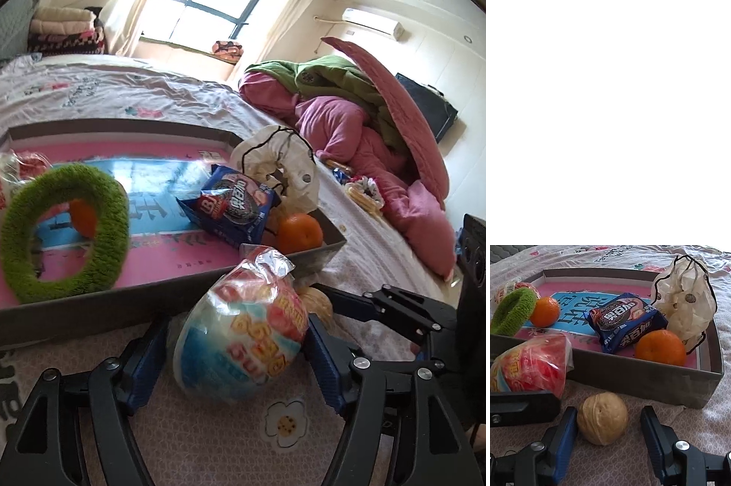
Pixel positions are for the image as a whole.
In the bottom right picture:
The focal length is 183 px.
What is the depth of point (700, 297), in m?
0.125
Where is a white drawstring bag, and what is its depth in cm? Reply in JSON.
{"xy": [686, 304], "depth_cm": 13.1}
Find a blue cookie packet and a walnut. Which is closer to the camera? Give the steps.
Blue cookie packet: pixel (624, 322), depth ≈ 15.1 cm
Walnut: pixel (603, 417), depth ≈ 10.0 cm
Comparison: 10.0 < 15.1
Closer to the camera: walnut
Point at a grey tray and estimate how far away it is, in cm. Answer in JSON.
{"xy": [642, 375], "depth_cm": 12.2}
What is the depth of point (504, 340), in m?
0.146
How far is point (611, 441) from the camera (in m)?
0.101
